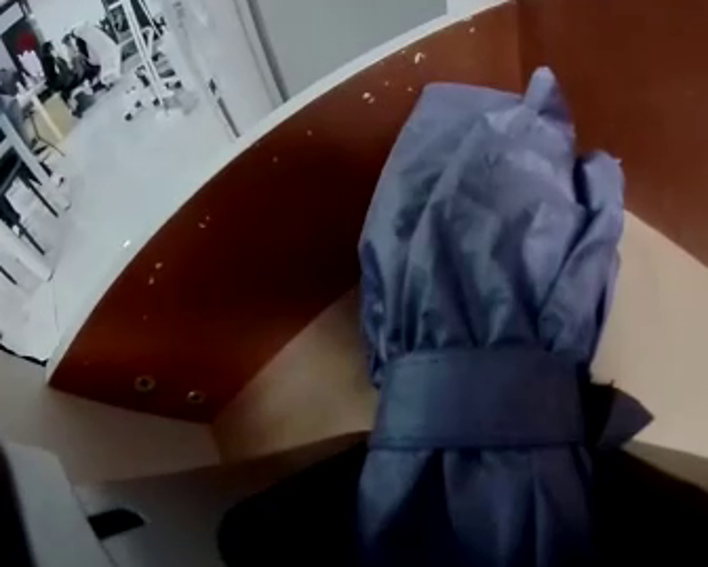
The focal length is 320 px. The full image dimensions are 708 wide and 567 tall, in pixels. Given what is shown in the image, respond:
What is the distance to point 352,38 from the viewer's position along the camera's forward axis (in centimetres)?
44.8

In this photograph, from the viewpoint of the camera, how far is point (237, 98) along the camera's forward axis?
567 mm

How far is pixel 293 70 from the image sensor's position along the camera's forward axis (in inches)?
17.84

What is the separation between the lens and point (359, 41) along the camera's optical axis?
1.491 ft

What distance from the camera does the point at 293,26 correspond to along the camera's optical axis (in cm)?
40.6

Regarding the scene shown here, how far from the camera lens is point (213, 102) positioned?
87.8 centimetres

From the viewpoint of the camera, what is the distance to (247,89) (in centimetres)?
45.6

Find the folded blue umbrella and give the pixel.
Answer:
(487,289)

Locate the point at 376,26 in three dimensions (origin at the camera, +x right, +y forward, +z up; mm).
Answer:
(2, 434, 400)

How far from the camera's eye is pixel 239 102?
0.58 meters
